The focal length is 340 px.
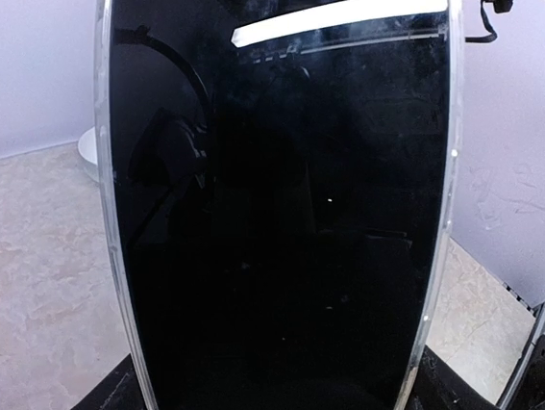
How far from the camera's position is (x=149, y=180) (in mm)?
64

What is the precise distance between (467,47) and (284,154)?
2.133ft

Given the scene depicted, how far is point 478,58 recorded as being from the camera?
1.678 feet

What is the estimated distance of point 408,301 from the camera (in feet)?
0.237

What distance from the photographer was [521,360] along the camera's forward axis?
379mm

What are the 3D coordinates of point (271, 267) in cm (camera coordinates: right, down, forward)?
(0.0, 1.3, 6.9)

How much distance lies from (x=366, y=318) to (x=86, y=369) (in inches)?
12.16

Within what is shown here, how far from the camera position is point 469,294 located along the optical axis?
18.45 inches

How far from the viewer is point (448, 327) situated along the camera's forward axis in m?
0.408

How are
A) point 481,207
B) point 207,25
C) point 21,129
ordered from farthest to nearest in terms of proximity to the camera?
point 481,207
point 21,129
point 207,25

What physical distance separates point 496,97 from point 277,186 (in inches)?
24.86

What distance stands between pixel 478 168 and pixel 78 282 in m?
0.684

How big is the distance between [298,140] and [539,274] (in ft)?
2.269

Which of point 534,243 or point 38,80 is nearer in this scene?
point 38,80

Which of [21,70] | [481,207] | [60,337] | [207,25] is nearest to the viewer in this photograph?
[207,25]

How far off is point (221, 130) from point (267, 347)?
0.164 feet

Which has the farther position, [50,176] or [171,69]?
[50,176]

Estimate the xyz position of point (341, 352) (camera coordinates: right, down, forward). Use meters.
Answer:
(0.017, 0.036, 0.076)

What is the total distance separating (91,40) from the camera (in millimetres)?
456

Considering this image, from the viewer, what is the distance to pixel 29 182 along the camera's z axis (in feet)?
1.393

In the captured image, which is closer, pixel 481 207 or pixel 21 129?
pixel 21 129

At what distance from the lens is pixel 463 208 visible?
2.037ft

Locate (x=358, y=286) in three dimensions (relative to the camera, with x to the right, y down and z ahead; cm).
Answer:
(1.8, 1.8, 7.1)
